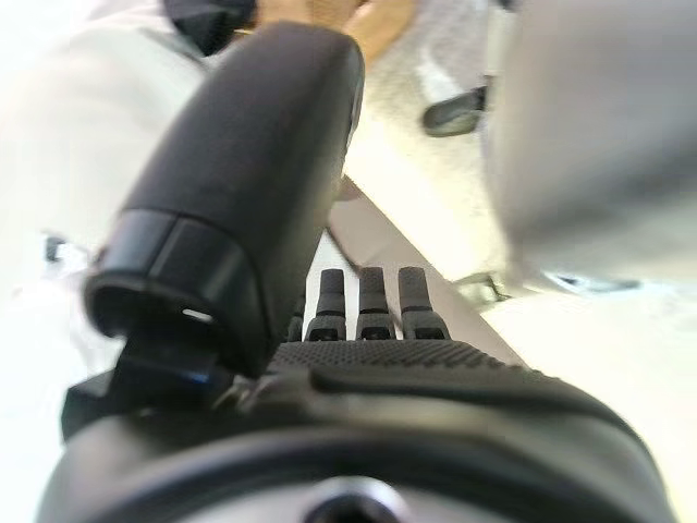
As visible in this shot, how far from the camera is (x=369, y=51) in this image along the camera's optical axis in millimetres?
705

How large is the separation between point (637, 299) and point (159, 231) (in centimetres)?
72.3

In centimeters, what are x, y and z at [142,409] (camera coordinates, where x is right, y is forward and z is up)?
(-2.8, 5.2, -2.3)

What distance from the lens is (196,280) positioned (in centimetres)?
4.8

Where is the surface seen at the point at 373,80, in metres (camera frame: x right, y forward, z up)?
(0.111, 0.720, 0.393)

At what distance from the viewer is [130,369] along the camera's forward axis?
0.049 m

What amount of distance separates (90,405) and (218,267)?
29 millimetres

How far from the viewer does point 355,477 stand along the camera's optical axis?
1.78 inches

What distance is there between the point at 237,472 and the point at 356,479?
0.016m

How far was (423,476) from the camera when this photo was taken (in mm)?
46

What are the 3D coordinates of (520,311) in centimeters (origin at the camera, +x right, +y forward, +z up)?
(35.2, 58.7, -9.1)

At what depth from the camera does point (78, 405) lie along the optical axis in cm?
5.0

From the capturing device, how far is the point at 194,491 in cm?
4.4

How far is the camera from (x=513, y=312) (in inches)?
23.26

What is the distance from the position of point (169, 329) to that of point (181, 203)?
0.80 inches

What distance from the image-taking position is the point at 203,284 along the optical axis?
0.048 m
